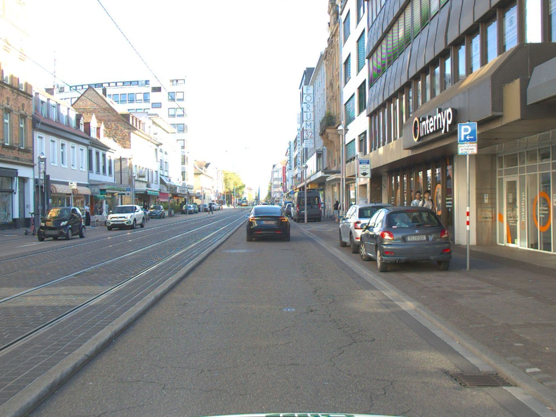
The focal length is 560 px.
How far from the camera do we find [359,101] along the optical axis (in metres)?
39.4

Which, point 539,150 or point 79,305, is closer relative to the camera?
point 79,305

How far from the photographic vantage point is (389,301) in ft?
30.0

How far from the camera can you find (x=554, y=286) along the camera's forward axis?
977 centimetres

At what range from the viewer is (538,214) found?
19.4 metres

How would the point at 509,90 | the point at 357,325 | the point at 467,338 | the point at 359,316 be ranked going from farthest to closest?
1. the point at 509,90
2. the point at 359,316
3. the point at 357,325
4. the point at 467,338

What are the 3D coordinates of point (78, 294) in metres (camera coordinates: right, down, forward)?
(-3.34, 1.37, 9.42)

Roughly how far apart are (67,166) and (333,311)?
43394 mm

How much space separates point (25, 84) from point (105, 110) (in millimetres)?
31615

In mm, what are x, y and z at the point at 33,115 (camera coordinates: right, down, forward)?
(-17569, -6339, 40382)

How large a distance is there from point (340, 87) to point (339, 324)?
136 ft

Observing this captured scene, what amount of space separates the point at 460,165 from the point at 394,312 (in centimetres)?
1231

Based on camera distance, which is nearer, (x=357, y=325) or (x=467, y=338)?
(x=467, y=338)

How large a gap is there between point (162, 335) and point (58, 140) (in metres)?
42.4

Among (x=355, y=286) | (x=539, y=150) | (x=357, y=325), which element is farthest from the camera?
(x=539, y=150)

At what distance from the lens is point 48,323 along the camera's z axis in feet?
23.4

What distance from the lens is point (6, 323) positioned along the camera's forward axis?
7.17m

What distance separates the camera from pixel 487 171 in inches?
741

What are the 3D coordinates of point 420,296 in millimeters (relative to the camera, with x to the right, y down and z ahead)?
(2397, 1410, 9436)

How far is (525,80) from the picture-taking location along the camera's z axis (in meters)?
11.0

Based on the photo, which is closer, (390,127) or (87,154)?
(390,127)

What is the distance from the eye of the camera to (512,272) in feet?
38.9

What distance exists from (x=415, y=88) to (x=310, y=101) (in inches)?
1884
